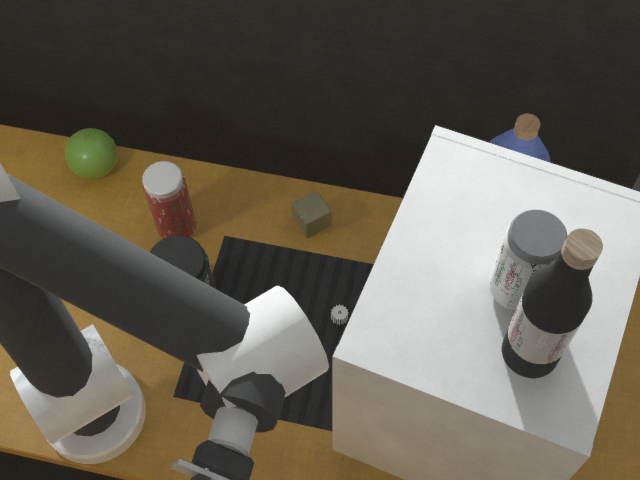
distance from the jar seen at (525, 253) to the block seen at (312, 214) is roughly 0.6 m
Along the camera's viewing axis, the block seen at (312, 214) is 1.4 m out.
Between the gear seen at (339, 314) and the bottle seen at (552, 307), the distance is 0.6 m.
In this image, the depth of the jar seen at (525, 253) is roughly 0.9 m.
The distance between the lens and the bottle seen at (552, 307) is 0.8 m.
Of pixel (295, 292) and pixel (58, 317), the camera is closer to pixel (58, 317).
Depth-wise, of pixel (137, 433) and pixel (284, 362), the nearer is pixel (284, 362).
